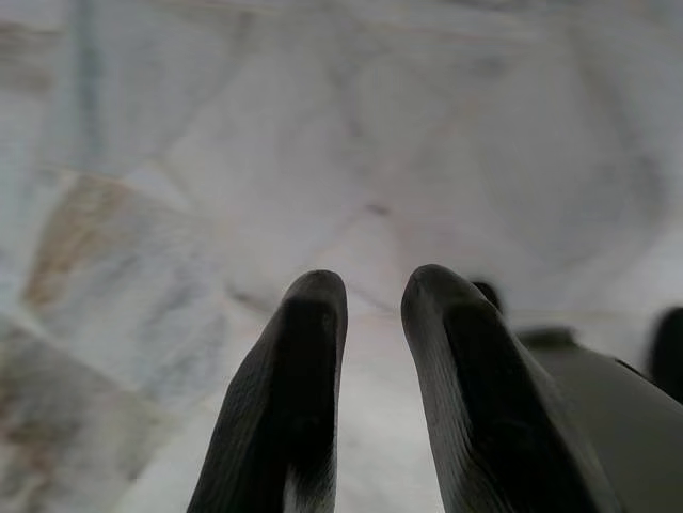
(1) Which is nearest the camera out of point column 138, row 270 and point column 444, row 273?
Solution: point column 444, row 273
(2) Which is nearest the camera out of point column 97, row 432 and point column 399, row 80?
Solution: point column 399, row 80
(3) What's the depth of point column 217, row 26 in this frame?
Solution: roughly 80.0 centimetres
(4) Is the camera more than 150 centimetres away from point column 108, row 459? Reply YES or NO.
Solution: NO
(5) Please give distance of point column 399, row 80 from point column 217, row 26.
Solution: roughly 36.0 centimetres
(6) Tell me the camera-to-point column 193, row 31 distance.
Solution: roughly 80.6 centimetres
